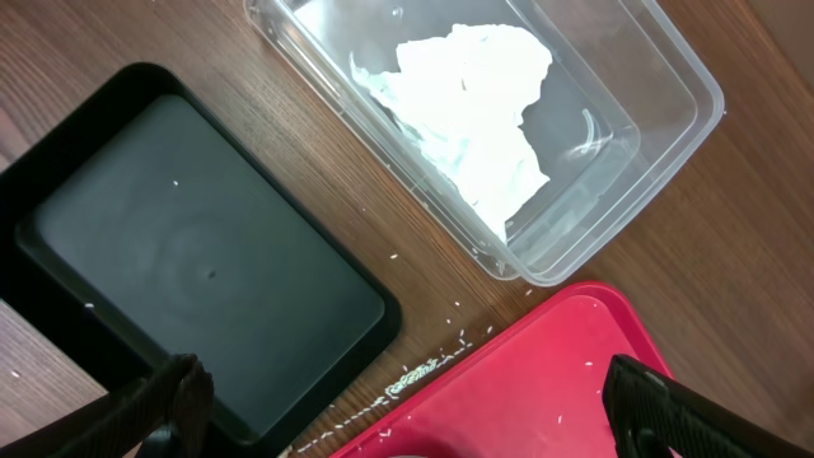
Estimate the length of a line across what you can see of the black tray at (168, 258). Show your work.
Actual size ≈ 28.0 cm
Edges: (42, 140), (315, 415)
Apparent size = √((315 - 42)² + (415 - 140)²) = 387 px
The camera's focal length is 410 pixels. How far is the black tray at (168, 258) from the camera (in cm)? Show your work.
Depth = focal length × actual size / apparent size = 410 × 28.0 / 387 = 29.7 cm
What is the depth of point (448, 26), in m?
0.34
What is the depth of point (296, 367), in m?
0.34
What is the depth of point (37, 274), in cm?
30.6
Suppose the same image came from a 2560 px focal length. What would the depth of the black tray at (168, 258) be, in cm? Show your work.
Depth = focal length × actual size / apparent size = 2560 × 28.0 / 387 = 185.2 cm
